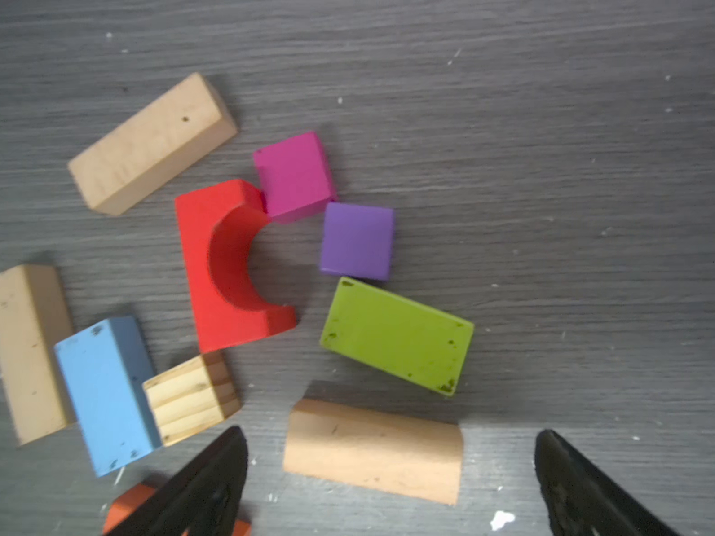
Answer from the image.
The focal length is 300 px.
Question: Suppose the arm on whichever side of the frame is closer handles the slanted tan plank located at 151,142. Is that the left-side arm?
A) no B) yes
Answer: B

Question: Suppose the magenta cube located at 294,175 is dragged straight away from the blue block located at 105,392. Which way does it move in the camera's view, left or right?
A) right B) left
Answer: A

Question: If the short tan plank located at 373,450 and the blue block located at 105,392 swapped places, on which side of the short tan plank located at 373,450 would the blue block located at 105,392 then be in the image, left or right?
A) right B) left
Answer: A

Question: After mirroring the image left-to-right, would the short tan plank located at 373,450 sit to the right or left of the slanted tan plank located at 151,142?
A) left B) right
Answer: A

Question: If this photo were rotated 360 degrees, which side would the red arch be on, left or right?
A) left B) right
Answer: A

